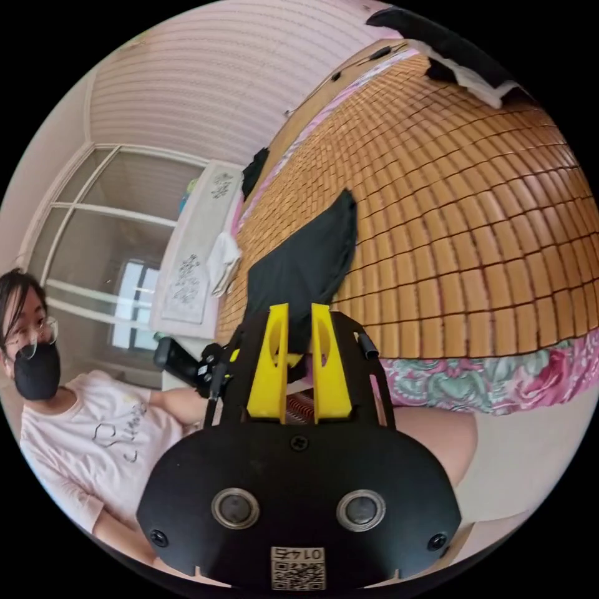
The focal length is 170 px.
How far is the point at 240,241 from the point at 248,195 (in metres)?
0.613

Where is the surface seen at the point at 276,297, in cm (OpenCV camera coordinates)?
(-5.0, -1.7, 41.4)

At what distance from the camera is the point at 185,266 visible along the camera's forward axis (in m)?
1.218

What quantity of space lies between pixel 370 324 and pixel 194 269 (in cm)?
142.1

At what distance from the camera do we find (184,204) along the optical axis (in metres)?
1.447

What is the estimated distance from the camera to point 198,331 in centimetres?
120.6

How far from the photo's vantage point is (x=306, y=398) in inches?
20.40

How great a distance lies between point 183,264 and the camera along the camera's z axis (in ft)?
3.971

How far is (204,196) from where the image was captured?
1343 mm

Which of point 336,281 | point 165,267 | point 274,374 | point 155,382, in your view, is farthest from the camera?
point 155,382

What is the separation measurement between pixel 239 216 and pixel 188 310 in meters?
0.883

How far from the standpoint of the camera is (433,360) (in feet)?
0.451

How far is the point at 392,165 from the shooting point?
19.5 centimetres

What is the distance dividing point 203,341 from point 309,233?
1.328 metres

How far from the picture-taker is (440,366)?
130 mm

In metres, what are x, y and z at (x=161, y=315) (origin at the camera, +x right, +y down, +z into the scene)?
(-1.035, 0.084, 1.097)

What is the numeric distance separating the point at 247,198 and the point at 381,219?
4.833 feet

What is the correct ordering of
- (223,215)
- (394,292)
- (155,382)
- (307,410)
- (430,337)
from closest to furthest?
(430,337) < (394,292) < (307,410) < (223,215) < (155,382)

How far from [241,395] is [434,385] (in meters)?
0.183

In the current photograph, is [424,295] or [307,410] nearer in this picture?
[424,295]

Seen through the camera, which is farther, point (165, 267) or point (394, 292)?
point (165, 267)

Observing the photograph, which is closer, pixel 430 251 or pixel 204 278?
pixel 430 251

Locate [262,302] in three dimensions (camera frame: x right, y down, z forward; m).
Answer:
(-0.096, -0.004, 0.480)
